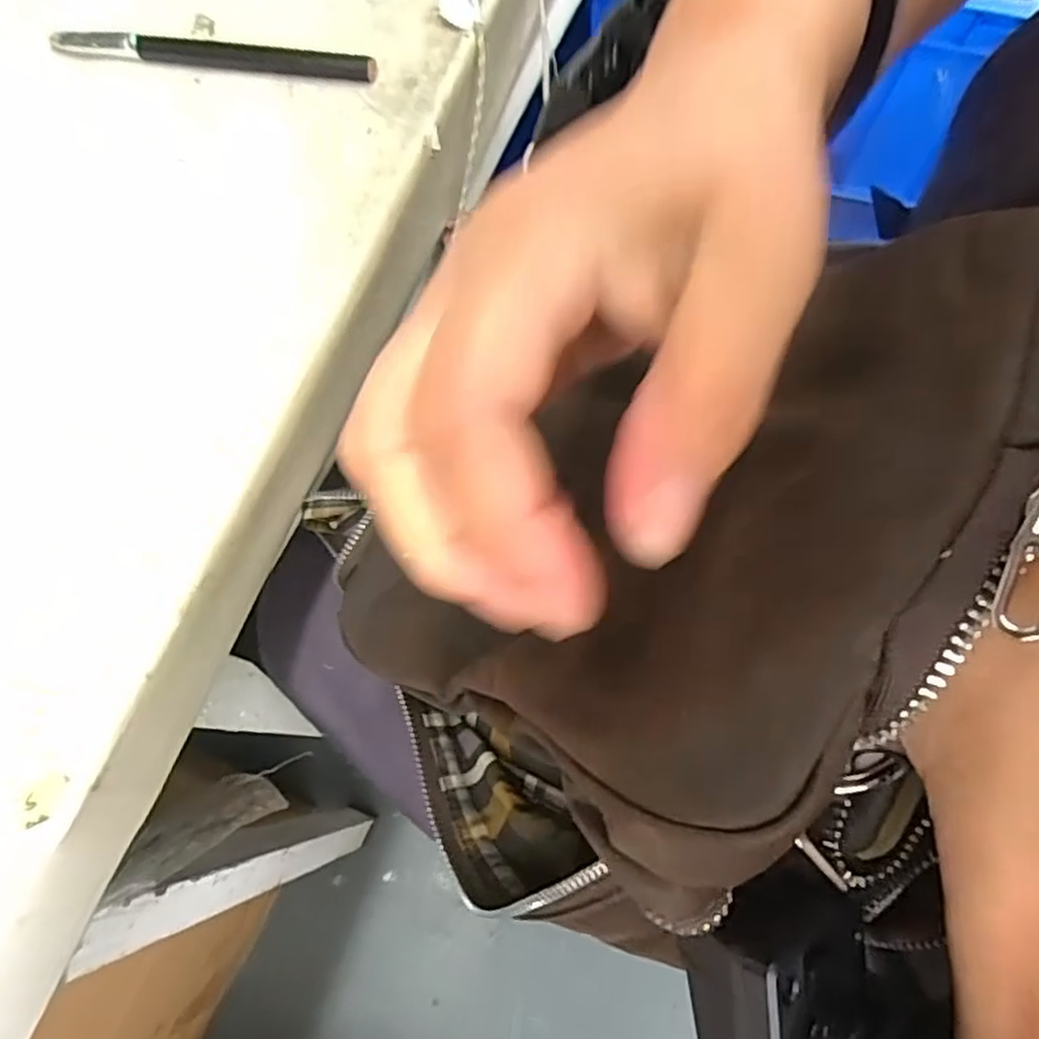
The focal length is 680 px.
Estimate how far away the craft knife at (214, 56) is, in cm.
31.8
